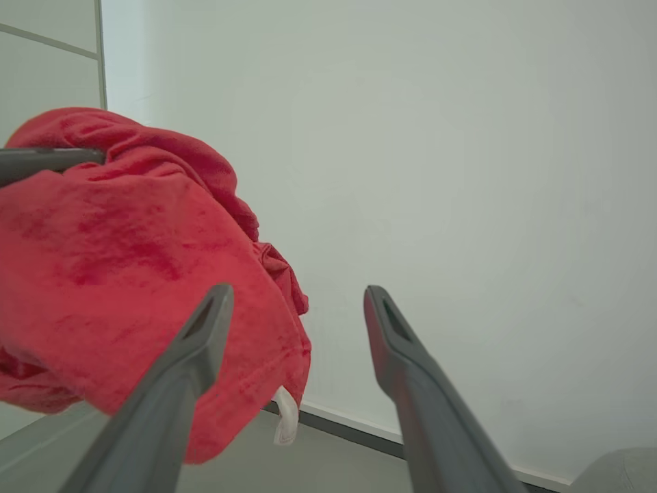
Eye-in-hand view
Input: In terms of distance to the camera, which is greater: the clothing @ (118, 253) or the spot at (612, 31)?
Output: The spot at (612, 31)
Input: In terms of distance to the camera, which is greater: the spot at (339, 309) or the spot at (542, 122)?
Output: The spot at (339, 309)
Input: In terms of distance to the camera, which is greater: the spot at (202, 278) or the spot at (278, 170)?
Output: The spot at (278, 170)
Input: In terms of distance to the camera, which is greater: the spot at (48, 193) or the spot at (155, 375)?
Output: The spot at (48, 193)
